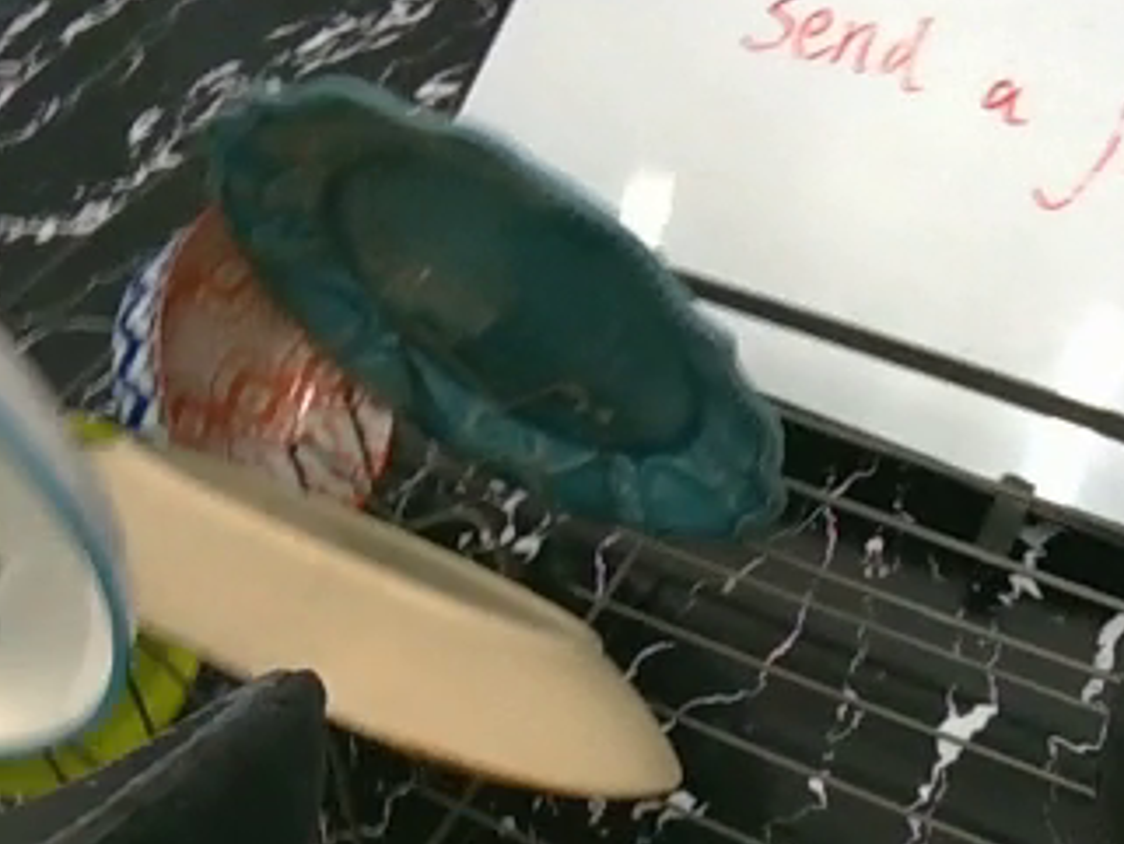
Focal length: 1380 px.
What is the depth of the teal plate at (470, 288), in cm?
39.5
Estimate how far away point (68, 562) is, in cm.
21.3
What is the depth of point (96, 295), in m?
0.61
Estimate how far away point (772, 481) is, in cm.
40.3
